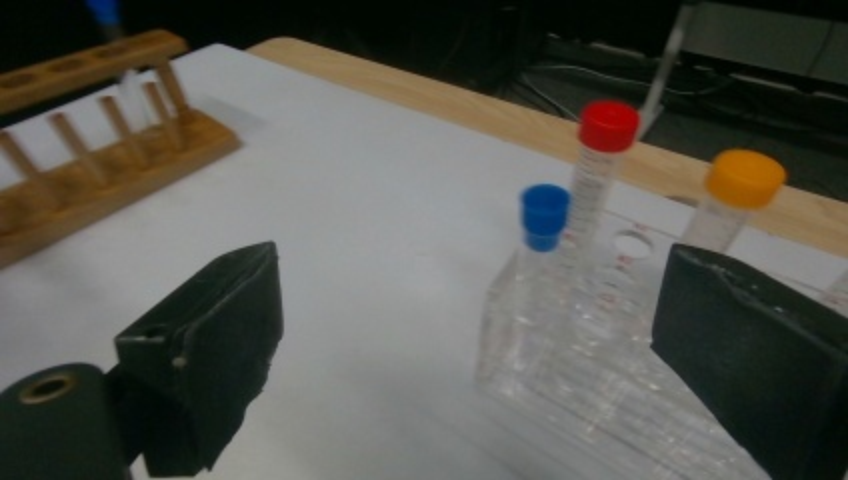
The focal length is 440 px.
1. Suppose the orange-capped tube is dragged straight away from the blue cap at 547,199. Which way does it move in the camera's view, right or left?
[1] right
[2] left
[1] right
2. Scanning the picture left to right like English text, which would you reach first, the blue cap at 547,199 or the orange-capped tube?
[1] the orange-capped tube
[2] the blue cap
[2] the blue cap
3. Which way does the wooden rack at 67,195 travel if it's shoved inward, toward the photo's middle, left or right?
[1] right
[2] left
[1] right
